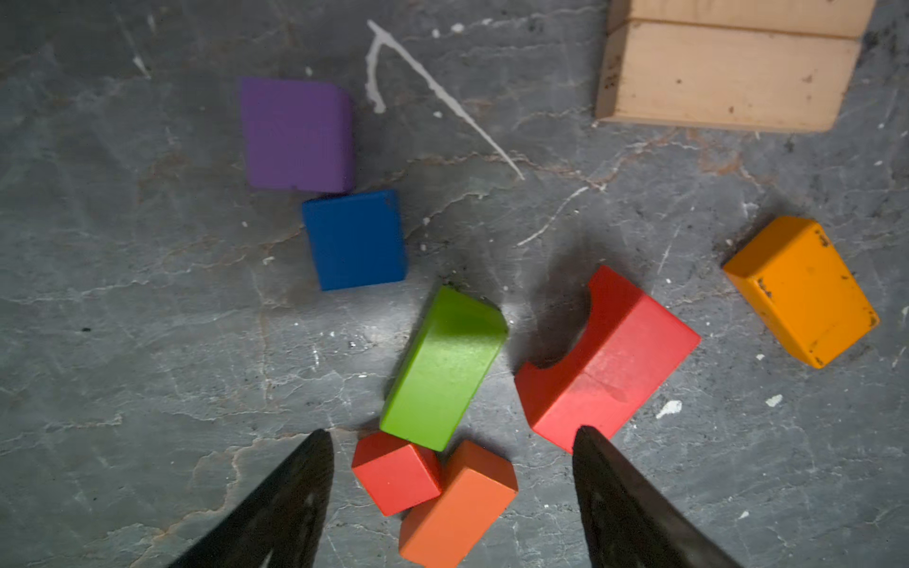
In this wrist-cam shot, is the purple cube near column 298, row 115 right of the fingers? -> no
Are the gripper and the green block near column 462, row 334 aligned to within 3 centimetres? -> yes
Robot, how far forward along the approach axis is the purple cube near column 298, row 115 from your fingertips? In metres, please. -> 0.044 metres or so.
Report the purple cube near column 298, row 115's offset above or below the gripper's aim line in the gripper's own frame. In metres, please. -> Shift 0.083 metres up.
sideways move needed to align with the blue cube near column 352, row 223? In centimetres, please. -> Just about 3.2 centimetres left.
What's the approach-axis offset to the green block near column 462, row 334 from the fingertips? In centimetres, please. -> 3.6 centimetres more.
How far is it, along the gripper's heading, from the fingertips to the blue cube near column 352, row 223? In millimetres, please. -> About 40 millimetres along the axis.
